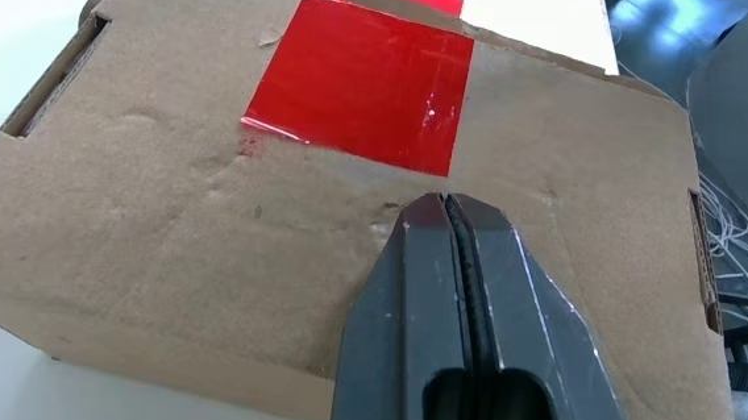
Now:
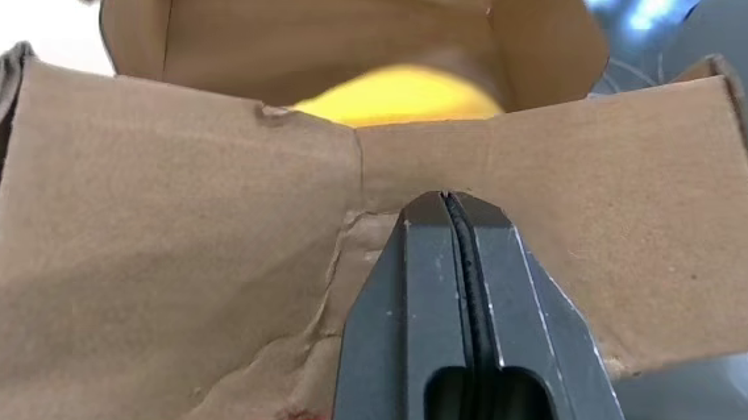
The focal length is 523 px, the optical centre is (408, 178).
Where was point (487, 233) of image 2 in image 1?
on the gripper
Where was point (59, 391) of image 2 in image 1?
out of view
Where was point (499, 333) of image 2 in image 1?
on the gripper
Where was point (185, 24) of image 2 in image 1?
hidden
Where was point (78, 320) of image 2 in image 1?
out of view
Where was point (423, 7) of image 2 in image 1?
hidden
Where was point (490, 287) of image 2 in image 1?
on the gripper
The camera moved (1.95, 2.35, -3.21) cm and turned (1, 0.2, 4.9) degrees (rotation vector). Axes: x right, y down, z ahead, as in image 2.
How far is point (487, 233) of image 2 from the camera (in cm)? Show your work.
Match in image 1: it moves with the camera, so can't triangulate
Depth ≈ 7.7 cm
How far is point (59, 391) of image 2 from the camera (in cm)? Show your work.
Match in image 1: out of view, so can't triangulate
Depth ≈ 7.9 cm
